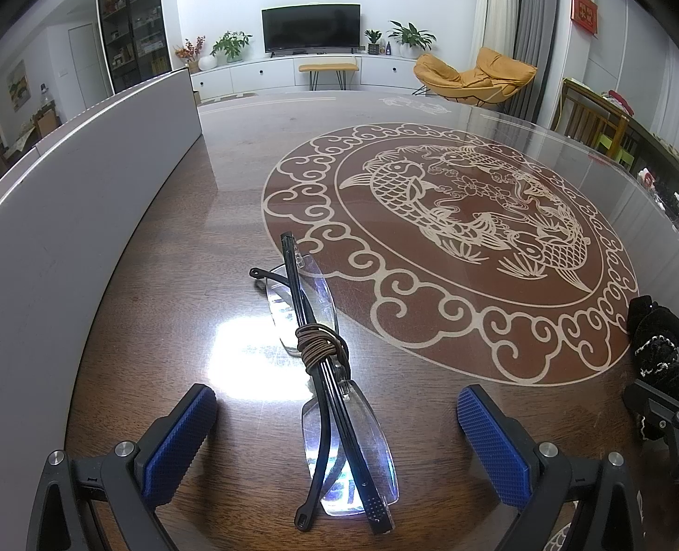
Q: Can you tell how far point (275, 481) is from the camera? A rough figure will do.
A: I'd estimate 9 cm.
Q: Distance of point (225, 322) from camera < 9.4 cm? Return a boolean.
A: false
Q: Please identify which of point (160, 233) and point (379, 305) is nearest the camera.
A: It looks like point (379, 305) is nearer.
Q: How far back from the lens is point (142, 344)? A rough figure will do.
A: I'd estimate 12 cm.
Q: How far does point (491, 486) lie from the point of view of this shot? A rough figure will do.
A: Roughly 8 cm.
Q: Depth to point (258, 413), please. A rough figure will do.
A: 11 cm, roughly.
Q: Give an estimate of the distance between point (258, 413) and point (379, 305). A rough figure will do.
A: Around 8 cm, point to point.
